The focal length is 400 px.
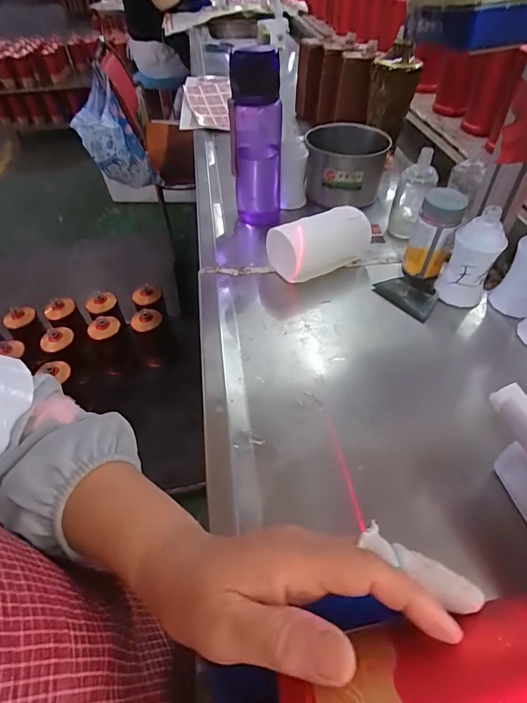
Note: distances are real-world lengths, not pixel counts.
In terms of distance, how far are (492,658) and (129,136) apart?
4.516 feet

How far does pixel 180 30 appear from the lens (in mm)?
1701

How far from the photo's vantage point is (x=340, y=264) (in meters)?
0.56

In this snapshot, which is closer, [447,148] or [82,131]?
[447,148]

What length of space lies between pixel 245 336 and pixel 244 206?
0.31m

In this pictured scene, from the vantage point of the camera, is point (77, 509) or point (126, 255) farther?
point (126, 255)

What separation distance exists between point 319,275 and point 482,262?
19.7cm

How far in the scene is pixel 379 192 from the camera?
705 mm

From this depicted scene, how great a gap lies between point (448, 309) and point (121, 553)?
468 millimetres

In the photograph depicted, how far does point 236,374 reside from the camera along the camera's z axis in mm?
424

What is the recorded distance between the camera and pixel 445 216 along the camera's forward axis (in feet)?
1.61

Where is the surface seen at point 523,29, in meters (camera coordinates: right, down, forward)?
(0.212, -0.262, 0.325)

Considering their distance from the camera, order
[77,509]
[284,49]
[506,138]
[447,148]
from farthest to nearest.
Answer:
[284,49]
[447,148]
[506,138]
[77,509]

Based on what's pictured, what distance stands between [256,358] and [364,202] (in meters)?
0.38

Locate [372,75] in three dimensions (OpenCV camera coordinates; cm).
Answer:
(20.7, -52.4, 75.5)

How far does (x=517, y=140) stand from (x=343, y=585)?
1.628 feet

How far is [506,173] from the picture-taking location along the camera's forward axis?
48.1 cm

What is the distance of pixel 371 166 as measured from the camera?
0.61 metres

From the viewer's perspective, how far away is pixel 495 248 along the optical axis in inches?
17.82

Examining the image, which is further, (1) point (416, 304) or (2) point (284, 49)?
(2) point (284, 49)

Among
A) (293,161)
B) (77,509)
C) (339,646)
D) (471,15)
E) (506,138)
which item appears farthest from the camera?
(293,161)

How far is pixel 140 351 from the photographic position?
123.6 centimetres

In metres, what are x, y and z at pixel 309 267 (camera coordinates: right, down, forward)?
(0.062, -0.113, 0.537)
